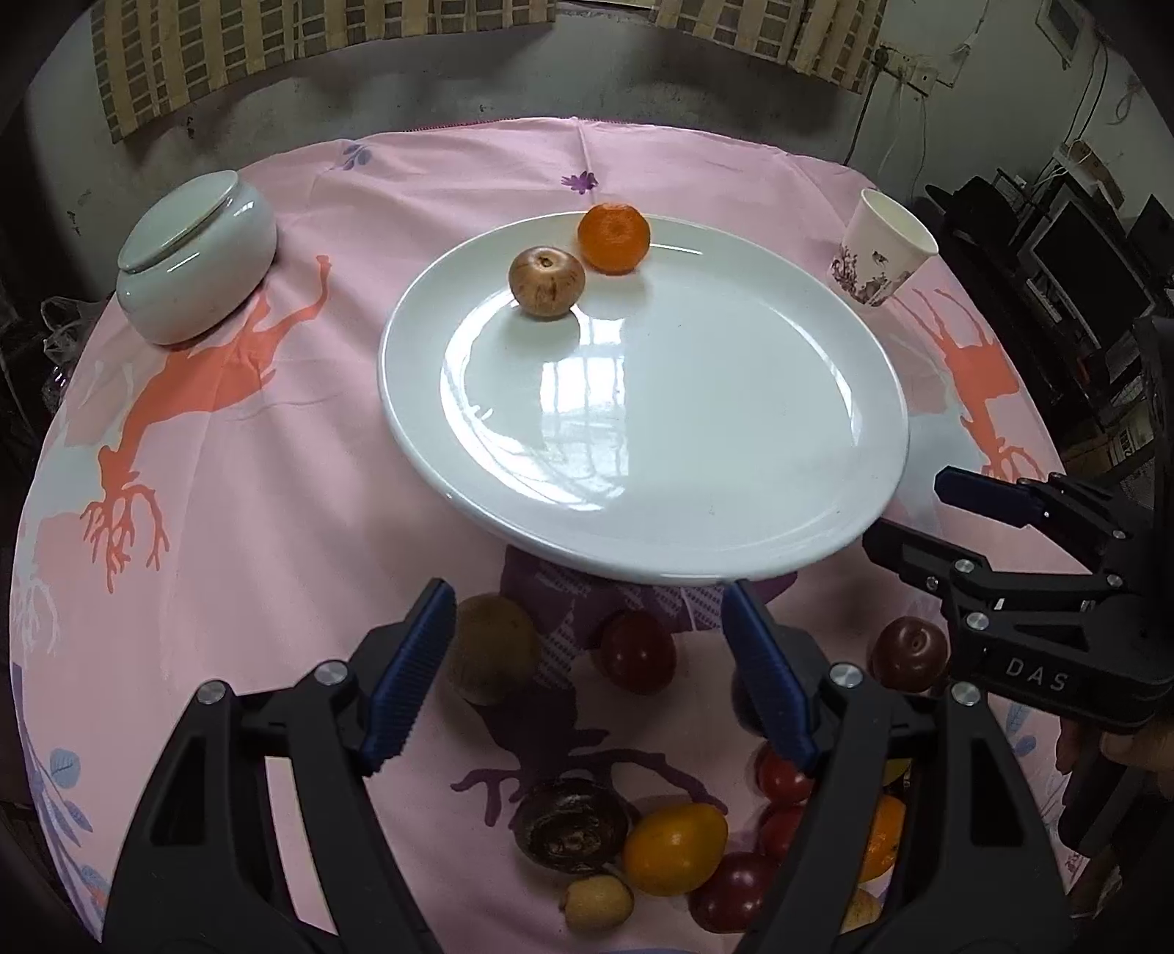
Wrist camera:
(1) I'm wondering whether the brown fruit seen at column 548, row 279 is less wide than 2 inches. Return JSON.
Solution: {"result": true}
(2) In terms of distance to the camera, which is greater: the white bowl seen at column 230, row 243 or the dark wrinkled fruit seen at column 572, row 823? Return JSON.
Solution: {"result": "white bowl"}
